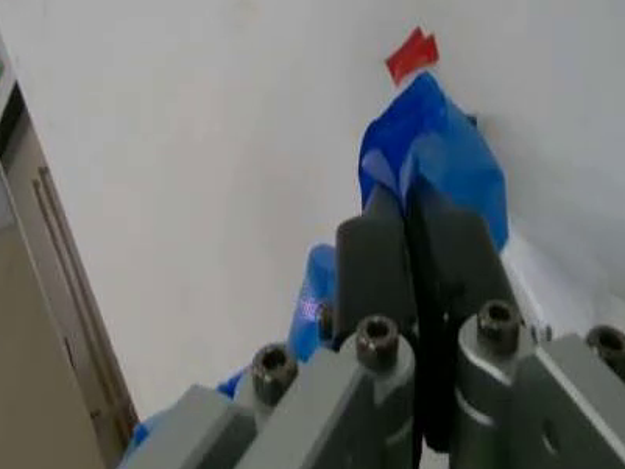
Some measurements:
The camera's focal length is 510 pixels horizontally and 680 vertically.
- Is distance camera to the spot at pixel (159,161) smaller than 160 centimetres? Answer yes or no.
- yes
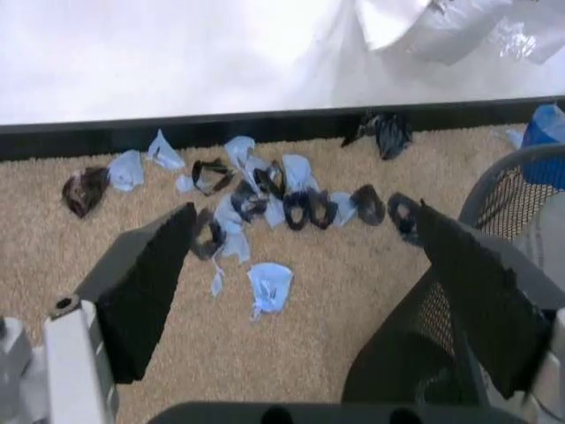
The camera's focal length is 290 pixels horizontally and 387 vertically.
- Is distance camera to the spot at pixel (433,157) smaller than 32 centimetres? Answer yes or no.
- no
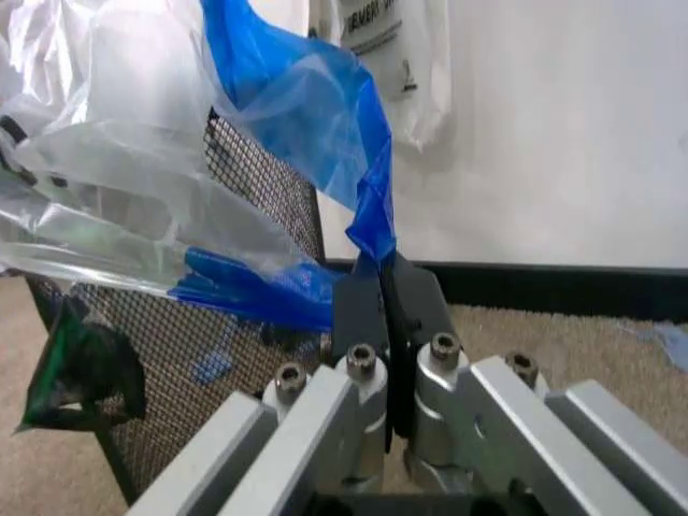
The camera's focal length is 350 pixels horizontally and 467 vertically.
- Is distance camera to the spot at pixel (467,69) smaller than 20 centimetres? Answer yes or no.
- no
